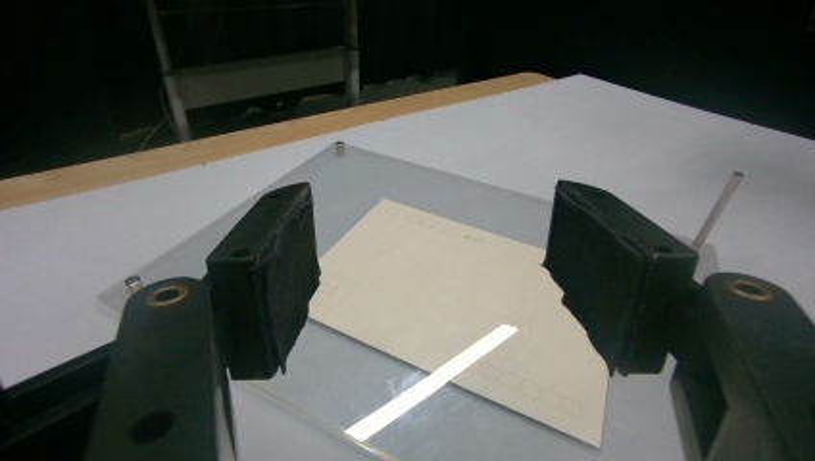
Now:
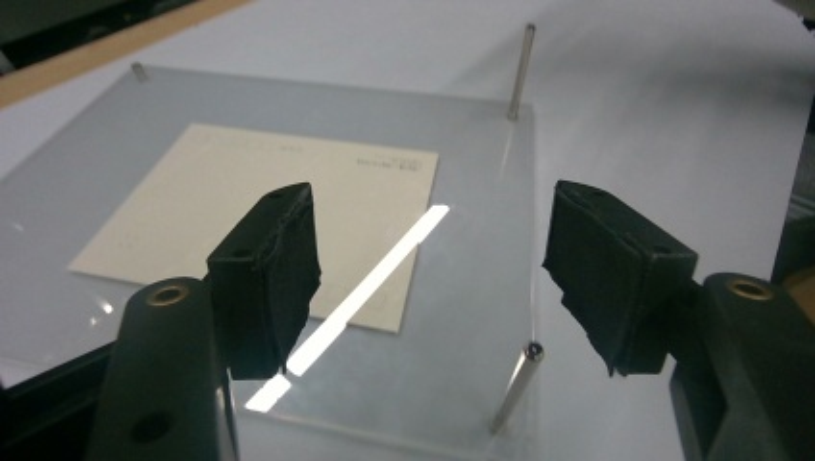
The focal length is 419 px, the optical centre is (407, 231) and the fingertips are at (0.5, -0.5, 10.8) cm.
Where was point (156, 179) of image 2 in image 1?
[351, 240]
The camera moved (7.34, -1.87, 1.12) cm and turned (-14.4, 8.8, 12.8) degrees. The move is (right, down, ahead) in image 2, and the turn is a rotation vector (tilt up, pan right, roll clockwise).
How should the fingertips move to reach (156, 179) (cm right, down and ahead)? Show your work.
Match in image 1: (351, 240)
Lens distortion: small
Without the rotation = (351, 240) rotated by (14.4, -8.8, -12.8) degrees = (273, 153)
Parallax in x = 273 - 156 = 117 px
Pixels from centre = 273 - 407 = -134 px
Depth = (focal length * move right - pixels from centre * move ahead) / parallax = (419 * 7.34 - (-134) * 1.12) / 117 = (3075.46 - (-150.08)) / 117 = 3225.54 / 117 = 27.6 cm
Right of the camera ~ -16.7 cm
Down from the camera ~ -3.4 cm
Offset = (right, down, depth) - fingertips = (-16.7, -3.4, 27.6) - (0.5, -0.5, 10.8) = (-17.2, -2.9, 16.8) cm
Is that point where the fingertips would close? no
